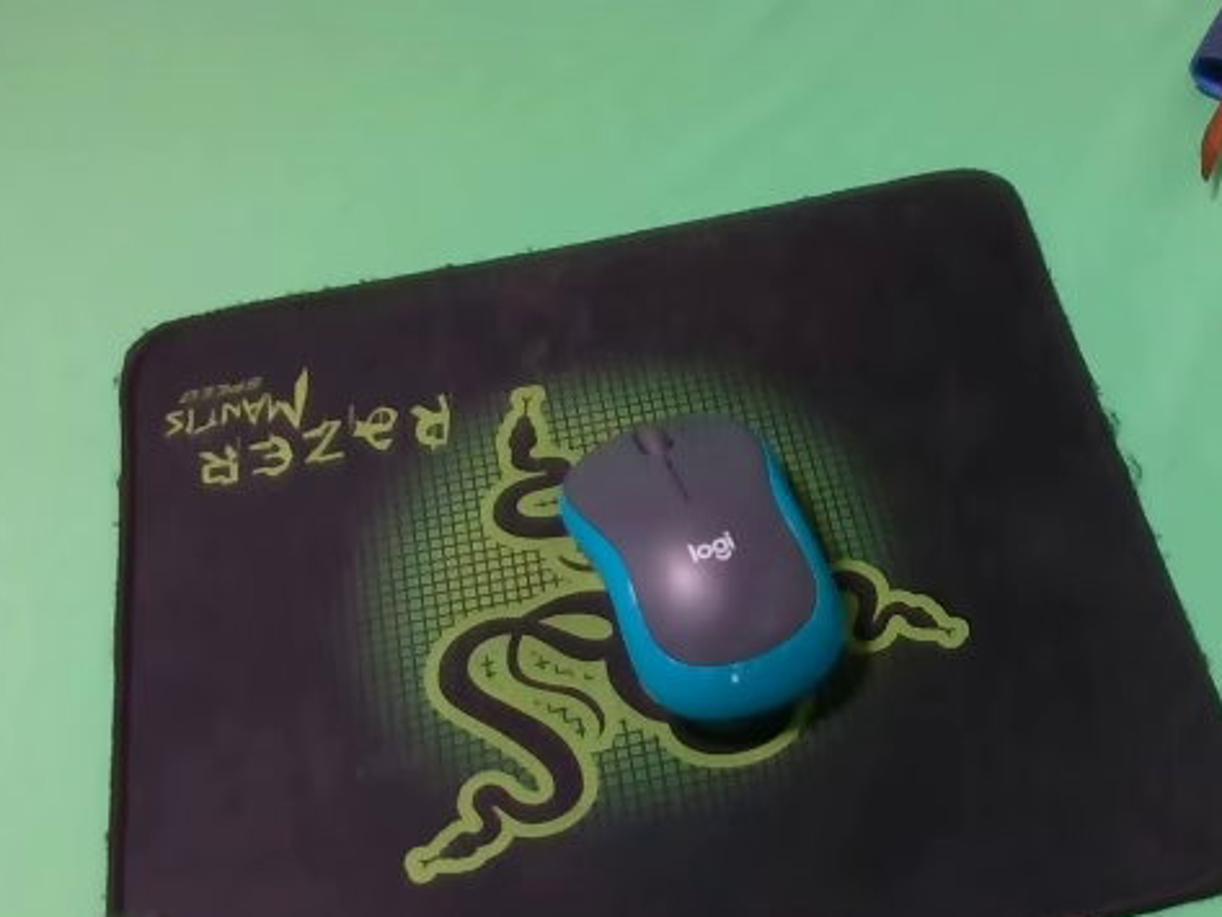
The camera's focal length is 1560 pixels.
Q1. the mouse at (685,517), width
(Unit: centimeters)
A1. 5.1 centimeters

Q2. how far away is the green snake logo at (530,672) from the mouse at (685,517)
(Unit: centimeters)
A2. 5.8 centimeters

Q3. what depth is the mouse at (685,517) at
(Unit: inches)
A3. 14.6 inches

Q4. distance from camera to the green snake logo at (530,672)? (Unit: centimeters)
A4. 39.2 centimeters

